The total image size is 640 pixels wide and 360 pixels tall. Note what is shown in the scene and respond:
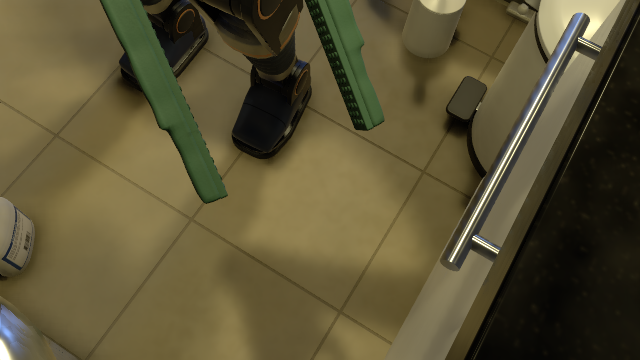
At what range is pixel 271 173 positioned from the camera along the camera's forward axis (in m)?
1.09

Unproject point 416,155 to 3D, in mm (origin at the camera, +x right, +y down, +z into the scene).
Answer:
(182, -46, 1121)

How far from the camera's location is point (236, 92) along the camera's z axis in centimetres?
115.4

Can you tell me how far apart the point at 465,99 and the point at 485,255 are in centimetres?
83.7

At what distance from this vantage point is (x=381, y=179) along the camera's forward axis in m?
1.10

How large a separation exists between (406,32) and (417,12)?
2.97 inches

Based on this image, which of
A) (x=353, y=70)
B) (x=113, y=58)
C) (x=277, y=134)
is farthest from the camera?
(x=113, y=58)

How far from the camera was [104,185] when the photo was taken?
106.5 centimetres

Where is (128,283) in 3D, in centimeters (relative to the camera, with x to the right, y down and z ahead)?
(-32.1, 17.4, 99.9)

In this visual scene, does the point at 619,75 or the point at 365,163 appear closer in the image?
the point at 619,75

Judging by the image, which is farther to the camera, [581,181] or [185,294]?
[185,294]

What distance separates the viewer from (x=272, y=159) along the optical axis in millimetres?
1102

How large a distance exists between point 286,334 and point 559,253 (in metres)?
0.81

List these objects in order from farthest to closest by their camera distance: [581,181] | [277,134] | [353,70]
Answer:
[277,134]
[353,70]
[581,181]

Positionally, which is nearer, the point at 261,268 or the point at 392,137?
the point at 261,268

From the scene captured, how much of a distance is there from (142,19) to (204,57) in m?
0.97

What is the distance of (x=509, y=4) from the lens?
4.123 feet

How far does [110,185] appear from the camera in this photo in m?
1.06

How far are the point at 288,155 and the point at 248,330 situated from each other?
32.5 centimetres

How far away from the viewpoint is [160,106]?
0.25 meters

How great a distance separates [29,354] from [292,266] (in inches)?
37.04

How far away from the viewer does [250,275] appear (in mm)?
1015

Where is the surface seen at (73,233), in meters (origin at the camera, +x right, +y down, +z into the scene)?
(-0.425, 0.092, 1.027)
